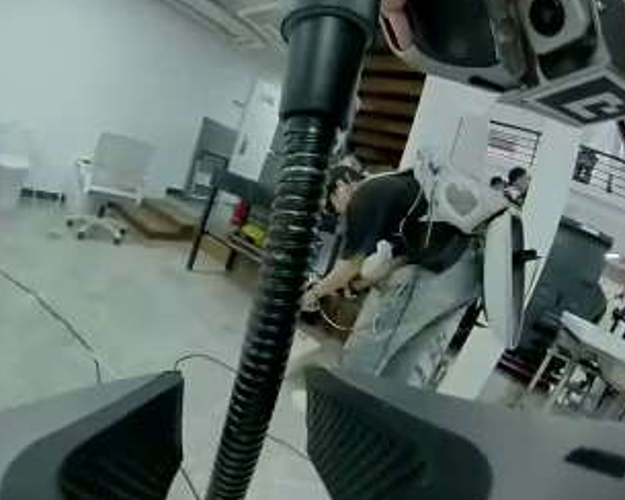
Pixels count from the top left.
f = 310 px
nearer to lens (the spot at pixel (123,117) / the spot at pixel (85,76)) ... The spot at pixel (85,76).
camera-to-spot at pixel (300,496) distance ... 97 centimetres.
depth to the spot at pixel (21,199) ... 212 centimetres.
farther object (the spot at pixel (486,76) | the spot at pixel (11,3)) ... The spot at pixel (11,3).
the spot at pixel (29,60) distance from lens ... 174 centimetres.
